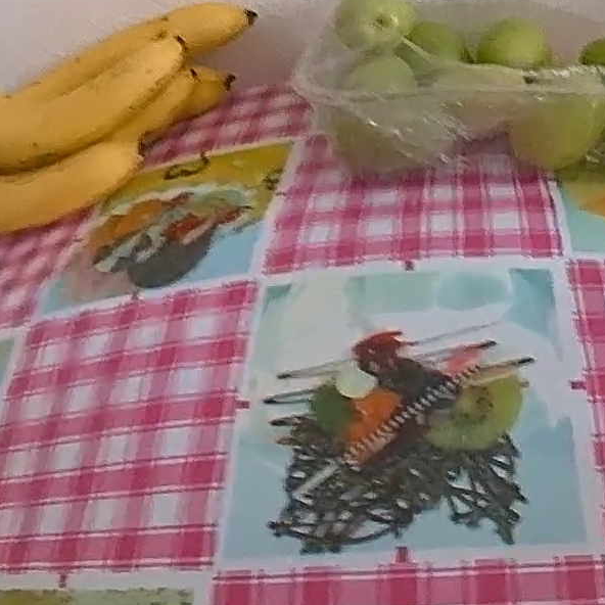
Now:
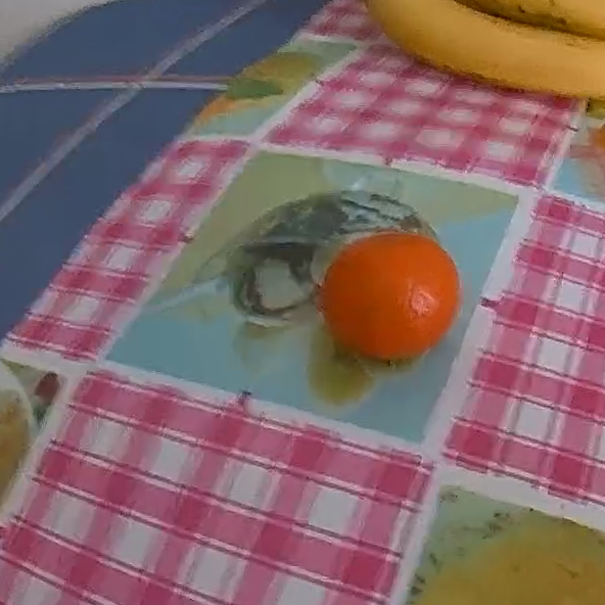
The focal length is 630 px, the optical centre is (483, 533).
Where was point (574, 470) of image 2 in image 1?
[22, 550]
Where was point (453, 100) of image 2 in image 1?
[5, 262]
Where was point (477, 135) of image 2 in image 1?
[5, 292]
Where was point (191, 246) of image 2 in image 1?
out of view
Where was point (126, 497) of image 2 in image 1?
out of view
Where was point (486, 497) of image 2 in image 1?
out of view
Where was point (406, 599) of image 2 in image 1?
out of view
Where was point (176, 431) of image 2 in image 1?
out of view
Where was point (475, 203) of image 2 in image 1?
out of view
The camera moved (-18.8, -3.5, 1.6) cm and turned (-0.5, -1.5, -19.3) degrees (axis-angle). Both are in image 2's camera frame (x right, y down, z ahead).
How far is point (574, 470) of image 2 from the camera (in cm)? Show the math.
Same point in image 1: (22, 550)
Lens distortion: too large to triangulate
Depth by eye ≈ 17.9 cm
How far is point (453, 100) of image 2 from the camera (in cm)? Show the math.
Same point in image 1: (5, 262)
Lens distortion: too large to triangulate
Depth by eye ≈ 24.6 cm
